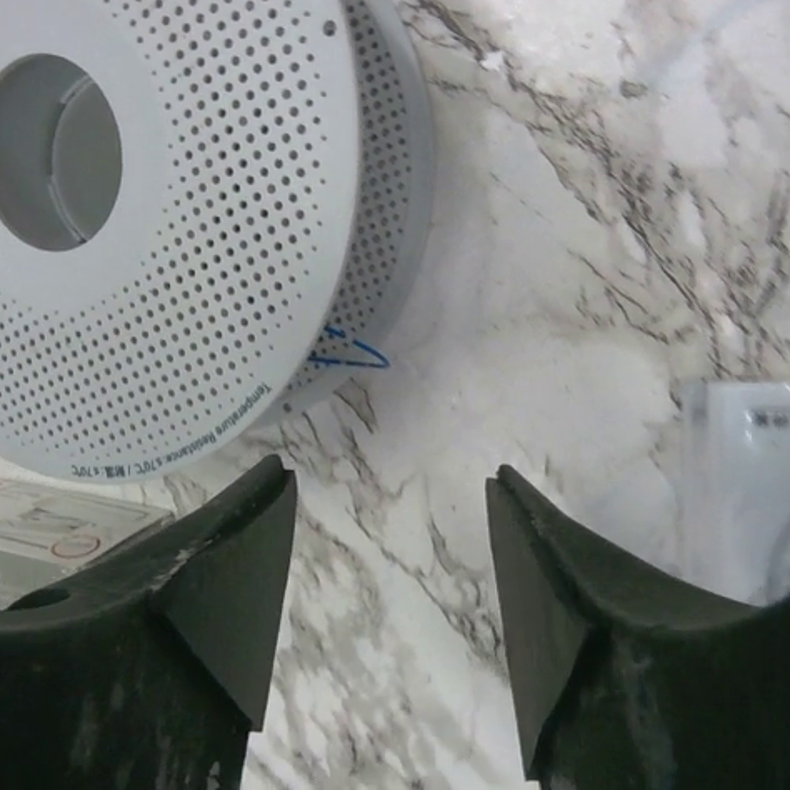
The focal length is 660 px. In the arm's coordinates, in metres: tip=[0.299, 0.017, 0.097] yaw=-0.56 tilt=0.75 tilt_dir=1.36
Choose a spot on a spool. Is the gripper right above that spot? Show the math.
Spool: pixel (144, 190)
Spot straight below the gripper: (475, 406)
Error right in the image ≈ -0.077 m
Error up in the image ≈ 0.071 m
Image right, in the arm's axes = (cos(yaw), sin(yaw)) = (cos(-0.56), sin(-0.56)) = (0.847, -0.531)
Image up, in the arm's axes = (-sin(yaw), cos(yaw)) = (0.531, 0.847)
Move = error right · image right + error up · image up = -0.077 · (0.847, -0.531) + 0.071 · (0.531, 0.847) = (-0.028, 0.101) m
New position = tip + move = (0.299, 0.017) + (-0.028, 0.101) = (0.271, 0.118) m
Distance to move = √((-0.028)² + 0.101²) = 0.105 m
Lined up (within 0.02 m)? 0.105 ≥ 0.02, so no
